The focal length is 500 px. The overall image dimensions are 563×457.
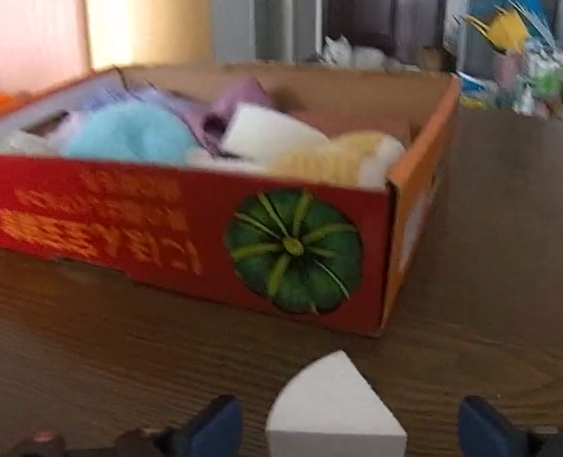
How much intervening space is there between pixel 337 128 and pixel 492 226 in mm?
130

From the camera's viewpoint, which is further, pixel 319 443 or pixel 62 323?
pixel 62 323

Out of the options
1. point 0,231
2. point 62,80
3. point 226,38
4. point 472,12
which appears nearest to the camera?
point 0,231

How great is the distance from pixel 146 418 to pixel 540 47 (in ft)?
7.023

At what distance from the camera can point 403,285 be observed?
23.5cm

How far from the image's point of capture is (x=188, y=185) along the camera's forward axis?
7.83 inches

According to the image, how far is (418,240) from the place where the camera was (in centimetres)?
27.1

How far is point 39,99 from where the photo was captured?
1.229ft

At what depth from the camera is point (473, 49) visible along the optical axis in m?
2.600

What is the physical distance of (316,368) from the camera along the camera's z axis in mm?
162

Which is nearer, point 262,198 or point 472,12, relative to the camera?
point 262,198

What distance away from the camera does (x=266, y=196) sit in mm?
187

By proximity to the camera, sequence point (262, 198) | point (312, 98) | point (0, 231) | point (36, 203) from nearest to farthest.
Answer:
point (262, 198)
point (36, 203)
point (0, 231)
point (312, 98)

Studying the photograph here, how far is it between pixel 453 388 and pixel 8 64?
0.651m

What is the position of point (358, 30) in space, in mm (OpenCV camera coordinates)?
(643, -1802, 4300)

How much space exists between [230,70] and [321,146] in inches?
7.60

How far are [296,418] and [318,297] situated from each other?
65 millimetres

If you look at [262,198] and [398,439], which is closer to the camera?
[398,439]

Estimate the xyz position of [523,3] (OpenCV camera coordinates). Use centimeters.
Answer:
(109.4, -110.8, 203.6)

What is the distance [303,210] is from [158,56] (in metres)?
0.359

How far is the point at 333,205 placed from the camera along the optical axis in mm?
178

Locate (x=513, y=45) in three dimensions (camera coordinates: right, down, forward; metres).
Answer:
(1.071, -0.912, 2.129)

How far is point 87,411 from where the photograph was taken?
0.575ft
